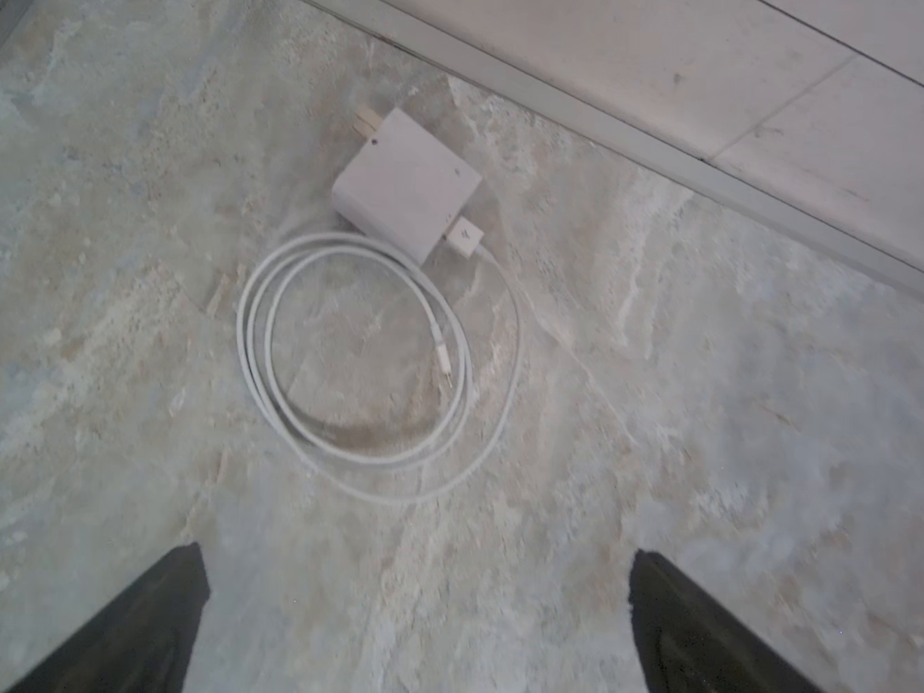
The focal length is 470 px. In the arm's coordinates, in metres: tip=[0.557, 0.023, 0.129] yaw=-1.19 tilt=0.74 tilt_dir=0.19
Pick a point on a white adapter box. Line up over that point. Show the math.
White adapter box: pixel (403, 190)
Where the gripper would land: (366, 494)
Gap right in the picture ~ 0.011 m
Gap up in the picture ~ 0.122 m
Picture right, in the arm's axes = (cos(yaw), sin(yaw)) = (cos(-1.19), sin(-1.19)) = (0.372, -0.928)
Picture up, in the arm's axes = (-sin(yaw), cos(yaw)) = (0.928, 0.372)
Move = gap right * picture right + gap up * picture up = 0.011 * (0.372, -0.928) + 0.122 * (0.928, 0.372) = (0.117, 0.035) m
Goal = tip + move = (0.557, 0.023) + (0.117, 0.035) = (0.674, 0.058) m
Distance to move = sqrt(0.117**2 + 0.035**2) = 0.122 m
Lined up before the move (within 0.02 m)? 0.122 >= 0.02, so no
